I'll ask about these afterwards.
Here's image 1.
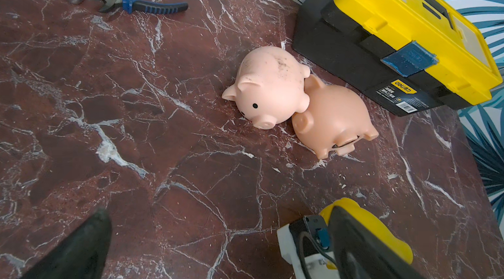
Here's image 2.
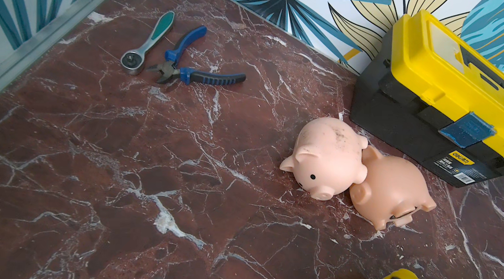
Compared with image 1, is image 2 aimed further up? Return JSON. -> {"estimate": "yes"}
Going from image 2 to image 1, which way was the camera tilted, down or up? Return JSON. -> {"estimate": "down"}
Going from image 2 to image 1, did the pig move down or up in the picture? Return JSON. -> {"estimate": "up"}
